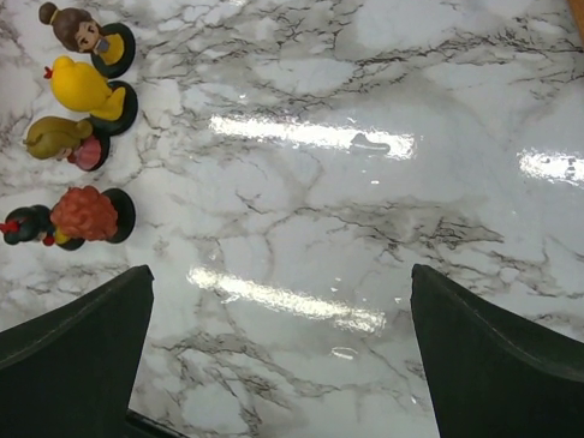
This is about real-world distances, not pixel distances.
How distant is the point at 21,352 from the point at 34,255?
40.3cm

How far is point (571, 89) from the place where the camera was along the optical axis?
0.266 metres

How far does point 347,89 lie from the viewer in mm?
319

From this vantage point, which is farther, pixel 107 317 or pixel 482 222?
pixel 482 222

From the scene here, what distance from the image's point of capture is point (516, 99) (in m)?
0.278

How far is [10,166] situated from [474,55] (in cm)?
41.7

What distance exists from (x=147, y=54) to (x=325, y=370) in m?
0.283

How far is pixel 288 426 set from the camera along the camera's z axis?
0.340m

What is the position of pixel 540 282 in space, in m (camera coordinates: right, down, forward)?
(0.146, 0.038, 0.275)

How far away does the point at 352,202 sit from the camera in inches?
12.54

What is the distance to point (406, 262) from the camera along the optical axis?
0.305m

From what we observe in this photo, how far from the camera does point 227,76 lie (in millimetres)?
355

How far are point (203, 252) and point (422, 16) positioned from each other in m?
0.227

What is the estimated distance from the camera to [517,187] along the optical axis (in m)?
0.279

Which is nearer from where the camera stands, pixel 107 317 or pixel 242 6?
pixel 107 317

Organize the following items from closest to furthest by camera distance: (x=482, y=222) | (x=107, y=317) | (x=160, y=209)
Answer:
(x=107, y=317)
(x=482, y=222)
(x=160, y=209)

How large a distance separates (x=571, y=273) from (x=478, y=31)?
15.4 cm

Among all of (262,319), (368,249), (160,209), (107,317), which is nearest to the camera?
(107,317)

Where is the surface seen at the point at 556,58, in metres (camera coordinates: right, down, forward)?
(0.154, -0.094, 0.269)

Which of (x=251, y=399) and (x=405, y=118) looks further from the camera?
(x=251, y=399)

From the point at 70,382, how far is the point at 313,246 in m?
0.241

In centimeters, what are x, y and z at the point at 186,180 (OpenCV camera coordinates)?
(-8.2, -3.0, 37.0)

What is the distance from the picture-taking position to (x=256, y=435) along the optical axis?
35.0cm
